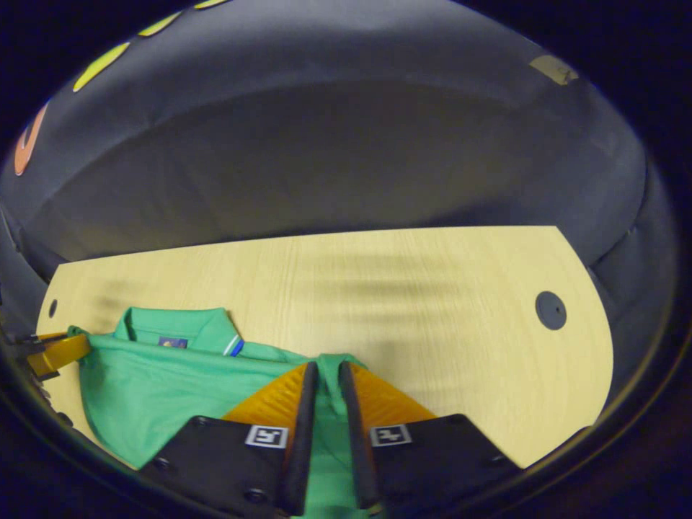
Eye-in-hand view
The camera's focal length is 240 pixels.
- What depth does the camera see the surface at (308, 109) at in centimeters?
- 14.8 cm.
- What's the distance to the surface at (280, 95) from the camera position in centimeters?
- 13.3 cm.
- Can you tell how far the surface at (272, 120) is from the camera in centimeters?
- 15.2 cm.
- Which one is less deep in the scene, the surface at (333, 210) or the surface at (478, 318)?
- The surface at (478, 318).
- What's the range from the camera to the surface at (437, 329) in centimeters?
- 18.9 cm.
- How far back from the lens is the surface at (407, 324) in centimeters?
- 19.4 cm.
